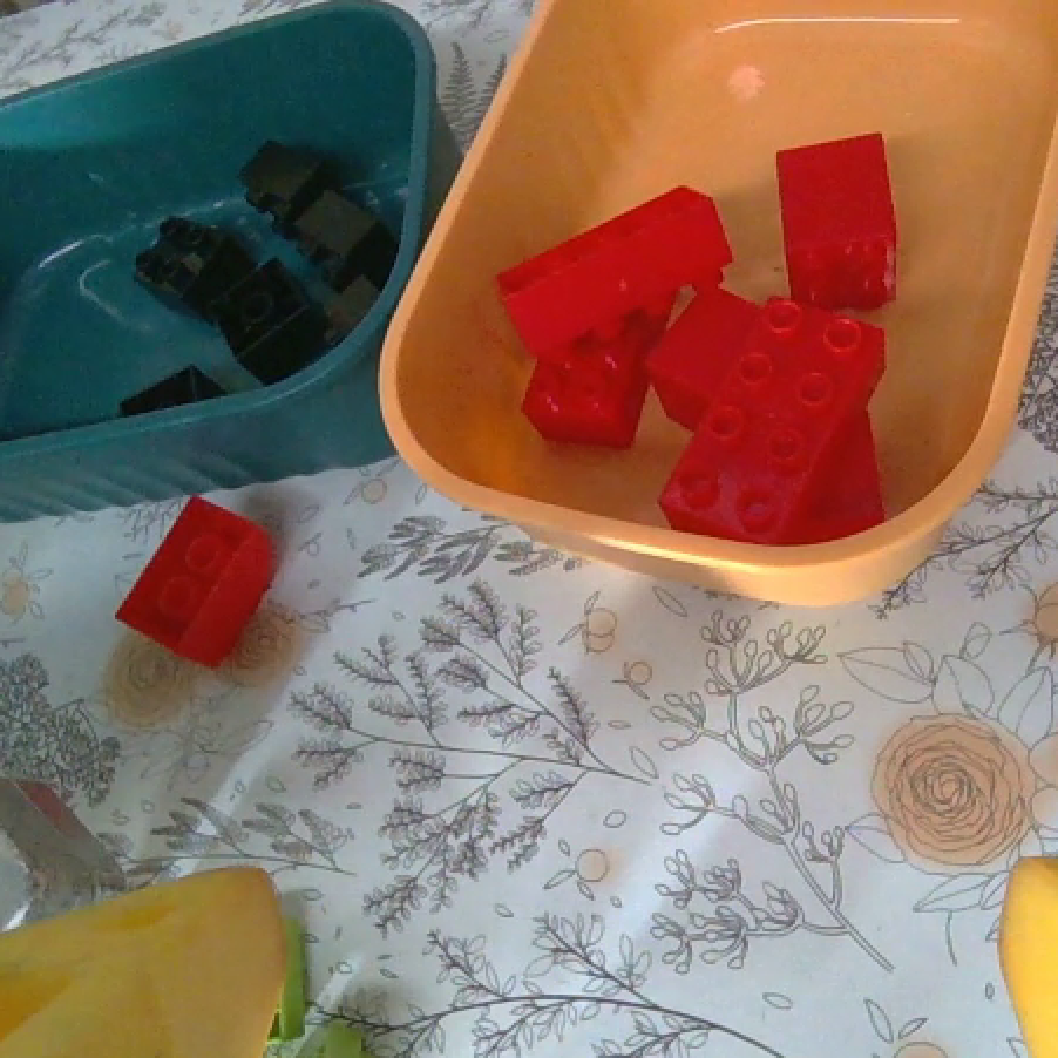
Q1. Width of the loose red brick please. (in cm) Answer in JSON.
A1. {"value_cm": 3.7}

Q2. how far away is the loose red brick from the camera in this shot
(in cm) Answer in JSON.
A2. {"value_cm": 29.5}

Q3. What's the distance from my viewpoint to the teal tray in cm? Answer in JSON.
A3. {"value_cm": 39.7}

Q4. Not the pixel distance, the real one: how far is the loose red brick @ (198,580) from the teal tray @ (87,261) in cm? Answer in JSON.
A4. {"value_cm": 19.7}

